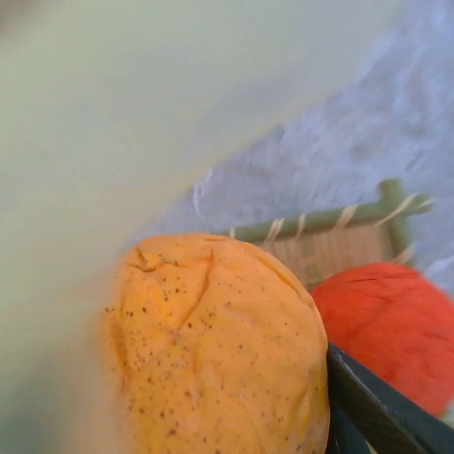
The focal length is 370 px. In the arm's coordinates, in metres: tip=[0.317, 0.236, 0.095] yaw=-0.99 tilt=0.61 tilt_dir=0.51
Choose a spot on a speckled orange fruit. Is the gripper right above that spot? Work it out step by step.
Speckled orange fruit: at (219, 350)
Spot straight below the gripper: (187, 362)
Offset right in the image ~ 0.006 m
Offset up in the image ~ 0.006 m
Image right, in the arm's axes = (cos(yaw), sin(yaw)) = (cos(-0.99), sin(-0.99)) = (0.549, -0.836)
Image up, in the arm's axes = (-sin(yaw), cos(yaw)) = (0.836, 0.549)
Move = offset right * image right + offset up * image up = 0.006 * (0.549, -0.836) + 0.006 * (0.836, 0.549) = (0.008, -0.002) m
Target = tip + move = (0.317, 0.236) + (0.008, -0.002) = (0.325, 0.234) m
Length of the move = sqrt(0.008**2 + (-0.002)**2) = 0.008 m
Lined up (within 0.02 m)? 0.008 < 0.02, so yes
